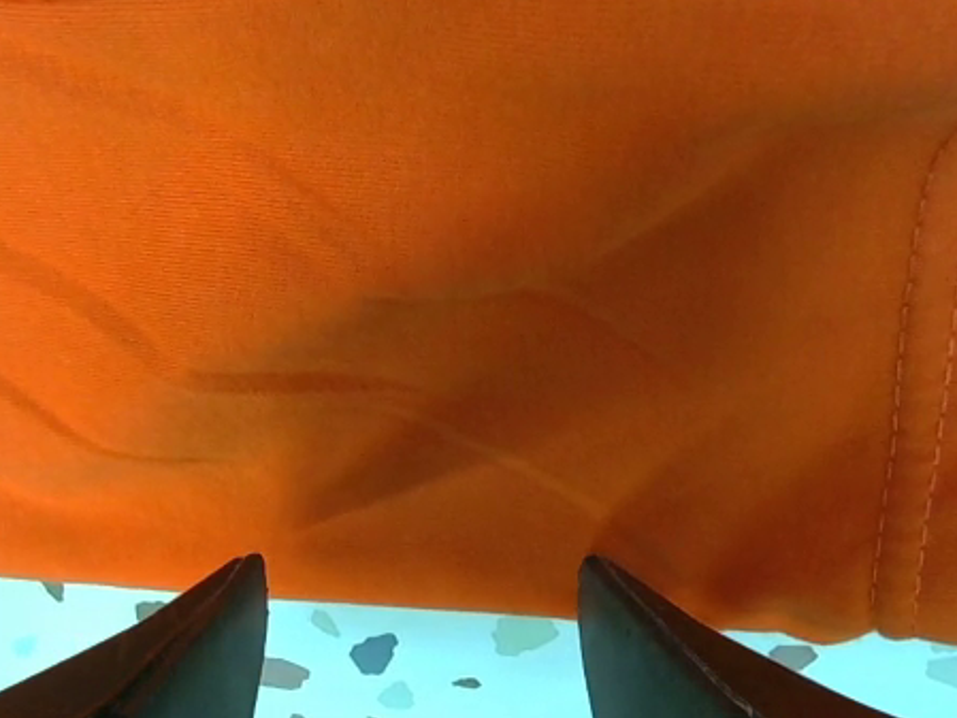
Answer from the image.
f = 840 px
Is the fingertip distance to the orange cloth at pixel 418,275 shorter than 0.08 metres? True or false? True
